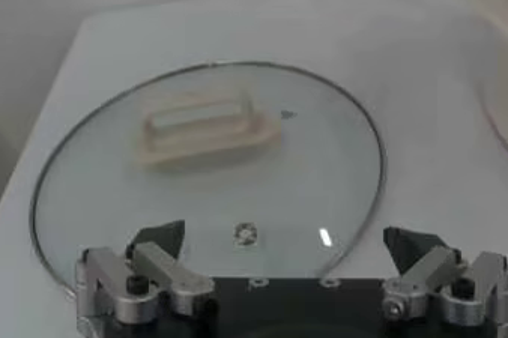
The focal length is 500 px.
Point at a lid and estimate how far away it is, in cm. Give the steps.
Pixel: (235, 147)
Endpoints: (39, 179), (384, 164)
Size in the image = √((384 − 39)² + (179 − 164)²) = 345 px
Actual size ≈ 28.1 cm
Depth = focal length × actual size / size in the image = 500 × 28.1 / 345 = 40.7 cm
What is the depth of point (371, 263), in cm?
31.3
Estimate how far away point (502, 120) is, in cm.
37.0
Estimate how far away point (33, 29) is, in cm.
65.5
